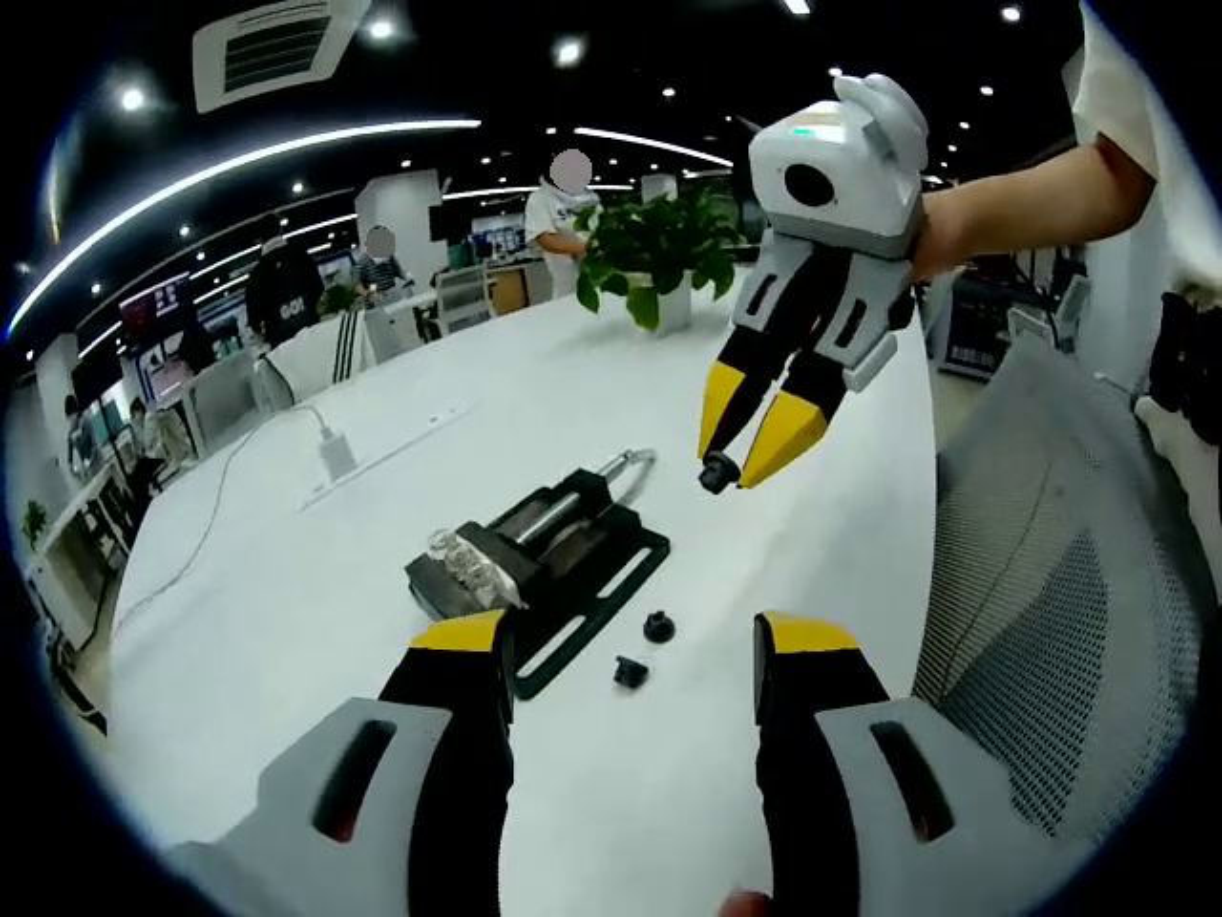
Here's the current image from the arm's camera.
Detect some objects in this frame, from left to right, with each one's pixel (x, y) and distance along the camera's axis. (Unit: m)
- green potted plant: [340, 297]; 2.598 m
- gray mesh office chair: [461, 295]; 2.954 m
- green potted plant: [652, 255]; 0.686 m

